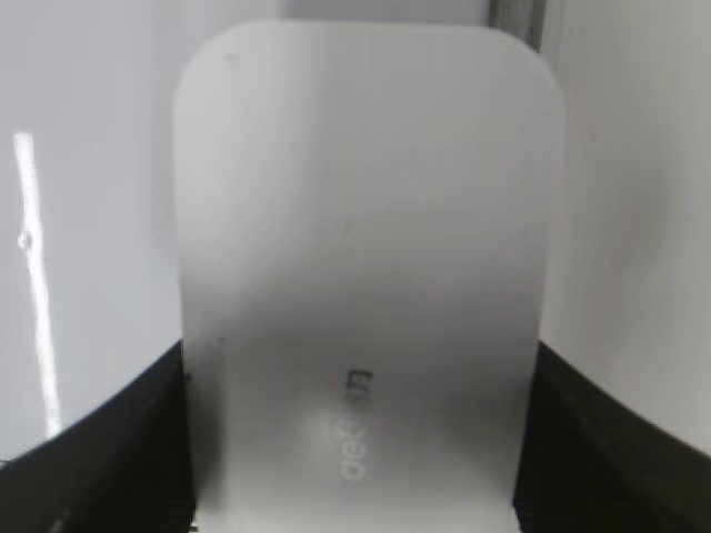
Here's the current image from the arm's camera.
measured depth of the spot at column 587, row 30 (millimetres): 154
which farther the spot at column 286, row 169 or the spot at column 127, row 363: spot at column 127, row 363
range the spot at column 523, row 207 to the eraser at column 367, row 245 (millimetres): 25
depth reading for the spot at column 133, row 495 (millimetres): 74
the spot at column 342, row 63/the spot at column 209, row 510 farther from lens: spot at column 209, row 510
